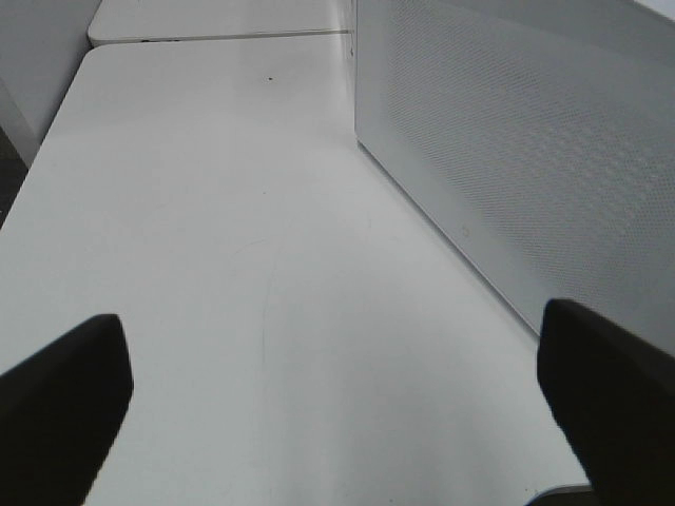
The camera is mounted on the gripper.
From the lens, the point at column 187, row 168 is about 21 in away.
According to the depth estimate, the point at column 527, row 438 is 14 in from the camera.
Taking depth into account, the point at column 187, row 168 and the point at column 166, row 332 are 8 in apart.
